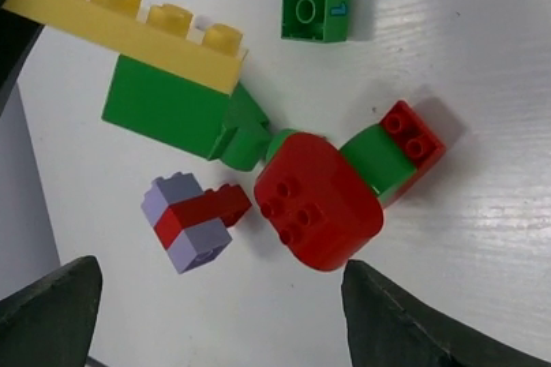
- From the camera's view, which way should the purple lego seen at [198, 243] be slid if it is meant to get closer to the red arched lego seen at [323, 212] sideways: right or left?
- right
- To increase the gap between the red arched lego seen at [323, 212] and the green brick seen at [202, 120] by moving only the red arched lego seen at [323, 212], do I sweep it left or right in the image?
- right
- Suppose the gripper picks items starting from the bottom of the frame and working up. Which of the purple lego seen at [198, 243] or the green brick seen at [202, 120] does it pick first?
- the purple lego
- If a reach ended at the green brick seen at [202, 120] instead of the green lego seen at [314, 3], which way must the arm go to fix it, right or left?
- right
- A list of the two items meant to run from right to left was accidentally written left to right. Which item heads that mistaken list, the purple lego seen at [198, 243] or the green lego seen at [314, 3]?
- the purple lego
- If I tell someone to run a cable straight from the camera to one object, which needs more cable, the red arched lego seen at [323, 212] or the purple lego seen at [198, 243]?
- the purple lego
